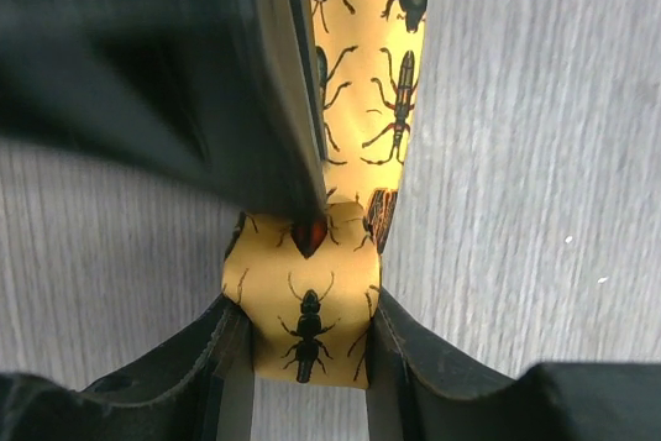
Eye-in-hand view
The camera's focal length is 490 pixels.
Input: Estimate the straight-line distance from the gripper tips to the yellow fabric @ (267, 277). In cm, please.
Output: 3.3
